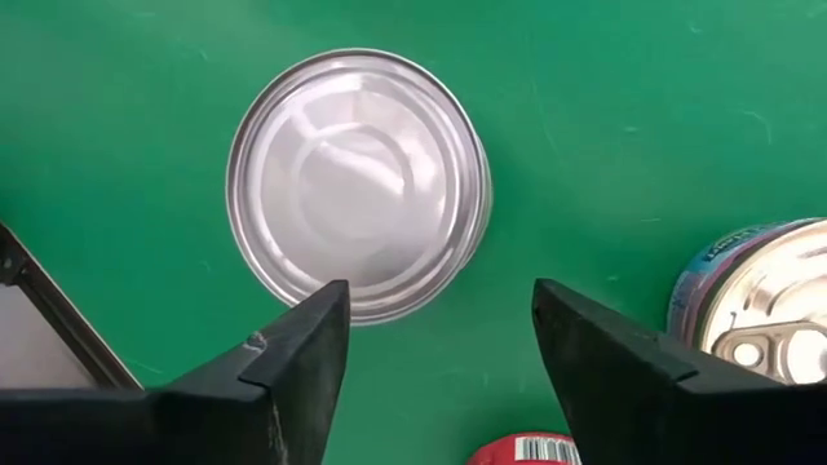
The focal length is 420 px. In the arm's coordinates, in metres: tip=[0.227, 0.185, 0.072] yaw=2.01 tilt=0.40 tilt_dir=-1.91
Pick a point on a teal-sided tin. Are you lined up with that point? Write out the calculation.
Teal-sided tin: at (757, 300)
Spot straight below the gripper: (487, 257)
Error right in the picture ≈ 0.082 m
Error up in the picture ≈ -0.003 m
Picture right, in the arm's axes = (cos(yaw), sin(yaw)) = (cos(2.01), sin(2.01)) = (-0.425, 0.905)
Picture up, in the arm's axes = (-sin(yaw), cos(yaw)) = (-0.905, -0.425)
Move = error right · picture right + error up · picture up = 0.082 · (-0.425, 0.905) + (-0.003) · (-0.905, -0.425) = (-0.032, 0.075) m
Goal = tip + move = (0.227, 0.185) + (-0.032, 0.075) = (0.195, 0.260) m
Length of the move = √((-0.032)² + 0.075²) = 0.082 m
Lined up (within 0.02 m)? 0.082 ≥ 0.02, so no
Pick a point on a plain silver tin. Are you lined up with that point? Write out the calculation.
Plain silver tin: at (358, 184)
Spot straight below the gripper: (487, 257)
Error right in the picture ≈ -0.032 m
Error up in the picture ≈ 0.031 m
Picture right, in the arm's axes = (cos(yaw), sin(yaw)) = (cos(2.01), sin(2.01)) = (-0.425, 0.905)
Picture up, in the arm's axes = (-sin(yaw), cos(yaw)) = (-0.905, -0.425)
Move = error right · picture right + error up · picture up = -0.032 · (-0.425, 0.905) + 0.031 · (-0.905, -0.425) = (-0.014, -0.042) m
Goal = tip + move = (0.227, 0.185) + (-0.014, -0.042) = (0.213, 0.143) m
Length of the move = √((-0.014)² + (-0.042)²) = 0.044 m
Lined up (within 0.02 m)? 0.044 ≥ 0.02, so no
